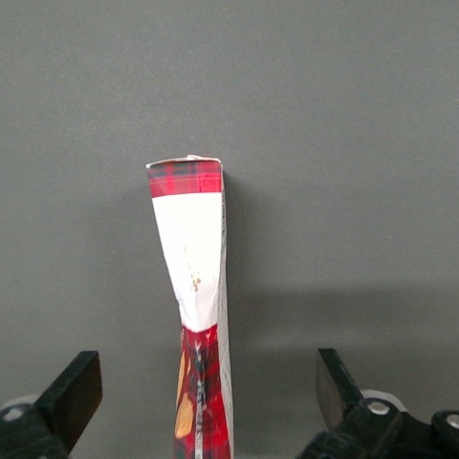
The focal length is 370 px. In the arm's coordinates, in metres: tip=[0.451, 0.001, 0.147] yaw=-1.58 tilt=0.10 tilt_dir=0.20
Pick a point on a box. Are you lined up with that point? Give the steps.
Box: at (197, 287)
Where the gripper would land: (211, 326)
Gap right in the image: about -0.007 m
Gap up in the image: about 0.022 m
Image right, in the arm's axes = (cos(yaw), sin(yaw)) = (cos(-1.58), sin(-1.58)) = (-0.009, -1.000)
Image up, in the arm's axes = (-sin(yaw), cos(yaw)) = (1.000, -0.009)
Move = gap right * image right + gap up * image up = -0.007 * (-0.009, -1.000) + 0.022 * (1.000, -0.009) = (0.022, 0.007) m
New position = tip + move = (0.451, 0.001) + (0.022, 0.007) = (0.473, 0.008) m
Length of the move = sqrt(0.022^2 + 0.007^2) = 0.023 m
Lined up (within 0.02 m)? 0.023 >= 0.02, so no
